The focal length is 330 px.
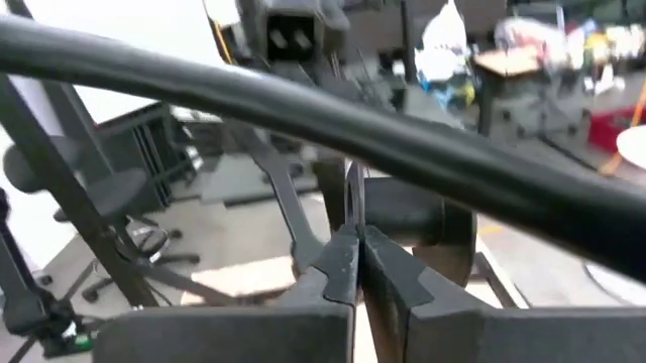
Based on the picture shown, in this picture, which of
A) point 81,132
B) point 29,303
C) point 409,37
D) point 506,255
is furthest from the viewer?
point 81,132

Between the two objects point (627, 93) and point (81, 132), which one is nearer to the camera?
point (81, 132)

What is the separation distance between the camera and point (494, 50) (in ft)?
7.25

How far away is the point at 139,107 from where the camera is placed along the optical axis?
2469 millimetres

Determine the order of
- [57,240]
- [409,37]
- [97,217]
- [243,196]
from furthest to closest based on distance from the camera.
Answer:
[57,240] > [409,37] > [243,196] > [97,217]

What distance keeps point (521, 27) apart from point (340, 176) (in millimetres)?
1894

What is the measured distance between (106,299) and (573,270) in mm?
2618

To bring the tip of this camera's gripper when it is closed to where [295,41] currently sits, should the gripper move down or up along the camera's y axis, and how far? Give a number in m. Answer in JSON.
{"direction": "up", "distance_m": 0.130}

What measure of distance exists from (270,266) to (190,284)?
0.776 feet

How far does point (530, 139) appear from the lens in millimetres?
2772

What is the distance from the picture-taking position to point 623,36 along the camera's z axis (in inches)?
70.75

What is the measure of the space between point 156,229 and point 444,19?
293.3 cm

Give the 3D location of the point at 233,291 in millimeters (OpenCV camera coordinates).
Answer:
(-236, 271, 799)

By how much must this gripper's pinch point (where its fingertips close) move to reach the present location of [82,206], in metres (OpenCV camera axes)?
(-0.433, 0.023, 0.441)

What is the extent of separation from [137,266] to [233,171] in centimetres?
50.3

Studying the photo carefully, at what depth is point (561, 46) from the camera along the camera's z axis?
6.059 feet

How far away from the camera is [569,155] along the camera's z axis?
2.45 m

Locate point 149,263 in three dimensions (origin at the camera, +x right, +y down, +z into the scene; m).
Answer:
(-0.352, 0.160, 0.633)

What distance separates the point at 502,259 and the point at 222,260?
5.406 feet

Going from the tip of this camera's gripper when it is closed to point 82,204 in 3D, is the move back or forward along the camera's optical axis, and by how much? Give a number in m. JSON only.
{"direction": "forward", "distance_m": 0.440}

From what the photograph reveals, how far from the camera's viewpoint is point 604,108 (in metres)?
2.84

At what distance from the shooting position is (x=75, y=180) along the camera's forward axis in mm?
536

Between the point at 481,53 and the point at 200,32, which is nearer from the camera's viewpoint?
the point at 481,53

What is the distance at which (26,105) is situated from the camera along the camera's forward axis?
18.77 inches

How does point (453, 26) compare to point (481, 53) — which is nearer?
point (481, 53)

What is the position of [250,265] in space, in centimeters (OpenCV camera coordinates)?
(-21.4, 22.7, 88.2)

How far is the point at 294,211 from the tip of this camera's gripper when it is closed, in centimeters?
53.9
